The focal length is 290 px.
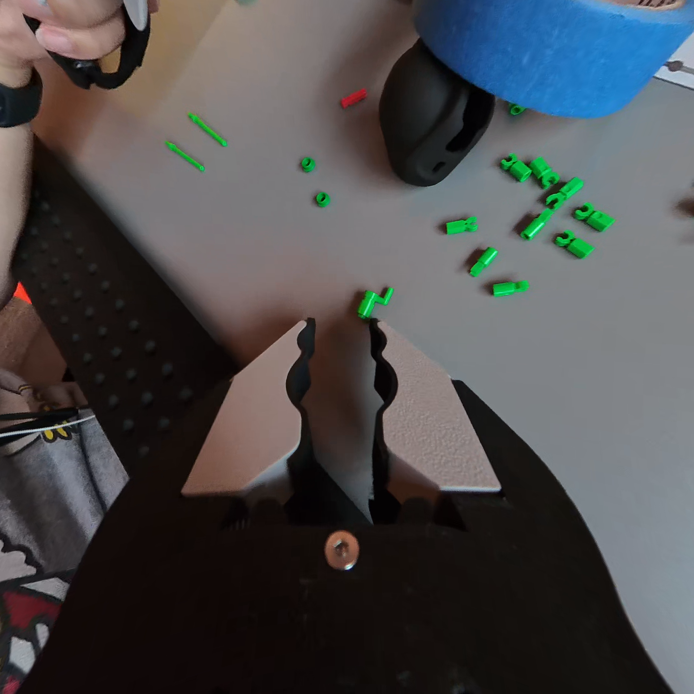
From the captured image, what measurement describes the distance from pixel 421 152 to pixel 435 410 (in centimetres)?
11.3

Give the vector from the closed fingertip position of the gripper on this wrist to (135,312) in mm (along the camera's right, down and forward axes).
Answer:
(-137, -9, 37)

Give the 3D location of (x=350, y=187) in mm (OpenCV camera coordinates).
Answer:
(2, -94, 171)

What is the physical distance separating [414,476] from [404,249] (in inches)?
4.81

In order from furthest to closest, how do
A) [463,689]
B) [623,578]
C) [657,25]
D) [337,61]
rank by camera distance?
[337,61] → [623,578] → [657,25] → [463,689]

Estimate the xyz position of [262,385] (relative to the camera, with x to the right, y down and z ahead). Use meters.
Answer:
(-0.027, 0.012, 0.092)

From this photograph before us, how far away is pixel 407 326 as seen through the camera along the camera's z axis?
0.15 metres

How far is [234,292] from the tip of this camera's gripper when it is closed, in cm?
8.5

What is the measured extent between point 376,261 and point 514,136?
8.9 centimetres

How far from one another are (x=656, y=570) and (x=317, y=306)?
0.18m

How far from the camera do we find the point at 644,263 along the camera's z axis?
12.1 cm

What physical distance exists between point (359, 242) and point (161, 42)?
27.1 cm

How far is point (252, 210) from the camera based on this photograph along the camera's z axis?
19.4 cm

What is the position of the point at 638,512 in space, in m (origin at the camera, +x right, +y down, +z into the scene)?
(0.113, 0.064, 0.112)

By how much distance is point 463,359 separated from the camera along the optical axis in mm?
140

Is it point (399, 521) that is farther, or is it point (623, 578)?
point (623, 578)

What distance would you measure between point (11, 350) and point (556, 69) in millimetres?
621

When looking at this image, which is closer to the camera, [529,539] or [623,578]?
[529,539]

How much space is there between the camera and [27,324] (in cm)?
39.0

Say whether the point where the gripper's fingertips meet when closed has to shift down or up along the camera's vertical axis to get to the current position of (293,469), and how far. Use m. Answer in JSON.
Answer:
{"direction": "down", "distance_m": 0.043}

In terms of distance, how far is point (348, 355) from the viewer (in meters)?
0.16

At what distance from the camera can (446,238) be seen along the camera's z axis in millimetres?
149

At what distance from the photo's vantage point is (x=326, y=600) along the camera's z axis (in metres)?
0.04

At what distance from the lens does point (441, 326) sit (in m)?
0.15

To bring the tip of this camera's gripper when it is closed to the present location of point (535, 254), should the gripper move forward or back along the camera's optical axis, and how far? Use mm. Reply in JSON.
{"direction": "back", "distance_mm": 18}

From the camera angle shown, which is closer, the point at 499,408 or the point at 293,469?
the point at 293,469

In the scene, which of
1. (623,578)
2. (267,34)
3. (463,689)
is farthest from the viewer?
(267,34)
